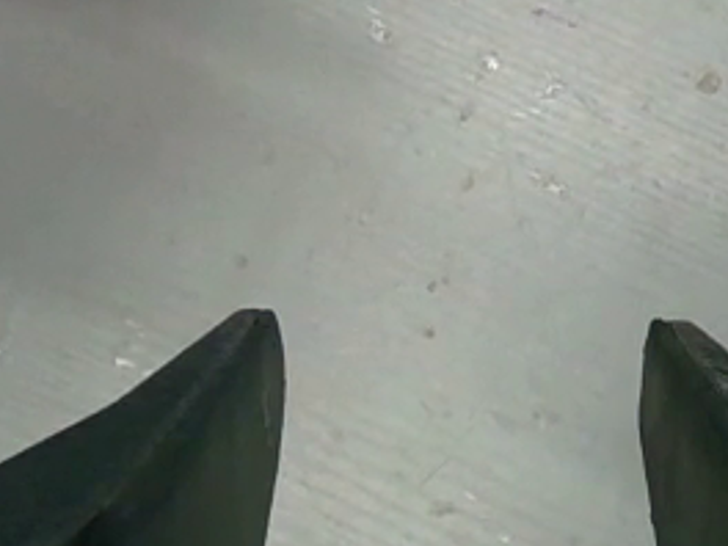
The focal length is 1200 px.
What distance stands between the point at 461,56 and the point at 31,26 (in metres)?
0.118

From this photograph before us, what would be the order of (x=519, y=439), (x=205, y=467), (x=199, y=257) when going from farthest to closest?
(x=199, y=257)
(x=519, y=439)
(x=205, y=467)

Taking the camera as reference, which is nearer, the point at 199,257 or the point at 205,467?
the point at 205,467

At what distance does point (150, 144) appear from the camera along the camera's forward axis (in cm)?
31.3

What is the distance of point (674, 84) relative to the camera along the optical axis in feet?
0.910

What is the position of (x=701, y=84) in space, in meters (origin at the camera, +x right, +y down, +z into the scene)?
(0.080, -0.045, 0.276)

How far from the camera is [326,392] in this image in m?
0.297

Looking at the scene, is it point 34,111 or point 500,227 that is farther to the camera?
point 34,111

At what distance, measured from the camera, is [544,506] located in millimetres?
281

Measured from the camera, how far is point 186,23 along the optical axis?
0.313 metres

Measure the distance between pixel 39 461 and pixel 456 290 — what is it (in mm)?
195

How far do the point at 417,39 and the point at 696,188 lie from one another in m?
0.078

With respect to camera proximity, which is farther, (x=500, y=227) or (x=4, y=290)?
(x=4, y=290)

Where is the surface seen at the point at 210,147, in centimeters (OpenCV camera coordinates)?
(-3.8, -3.2, 30.9)

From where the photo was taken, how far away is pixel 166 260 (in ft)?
1.018

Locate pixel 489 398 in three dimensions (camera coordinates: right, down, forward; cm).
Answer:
(3.0, 2.9, 28.6)

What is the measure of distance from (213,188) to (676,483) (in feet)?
0.663

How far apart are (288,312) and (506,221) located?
0.059 meters

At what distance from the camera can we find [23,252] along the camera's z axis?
0.321 meters

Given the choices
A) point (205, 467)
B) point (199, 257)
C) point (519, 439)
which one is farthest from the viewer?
point (199, 257)

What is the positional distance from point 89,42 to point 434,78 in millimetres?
94

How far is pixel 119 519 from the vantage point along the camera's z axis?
0.285 ft

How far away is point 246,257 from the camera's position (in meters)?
0.305
